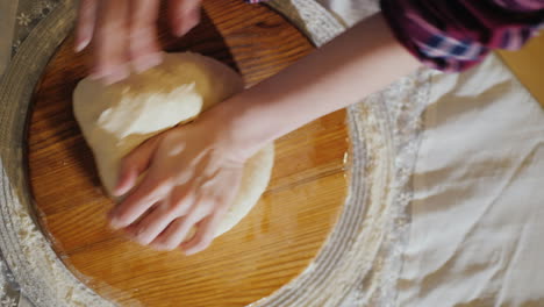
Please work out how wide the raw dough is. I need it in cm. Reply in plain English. Side to side, the width of the raw dough is about 23.0 centimeters.
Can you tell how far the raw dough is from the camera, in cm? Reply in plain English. The scene depth at the raw dough is 71.5 centimeters.
